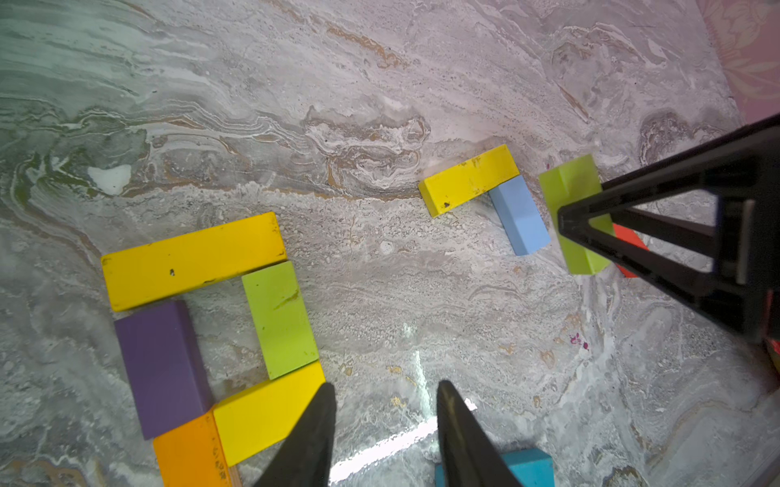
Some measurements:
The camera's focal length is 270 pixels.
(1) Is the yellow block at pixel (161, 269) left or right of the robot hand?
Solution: Left
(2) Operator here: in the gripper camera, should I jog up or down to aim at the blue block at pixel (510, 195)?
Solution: Up
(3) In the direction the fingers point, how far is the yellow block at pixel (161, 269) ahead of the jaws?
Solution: Approx. 6.7 cm
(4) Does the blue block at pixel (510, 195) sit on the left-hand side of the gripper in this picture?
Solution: No
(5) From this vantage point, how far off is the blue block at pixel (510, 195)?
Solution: Approx. 23.2 cm
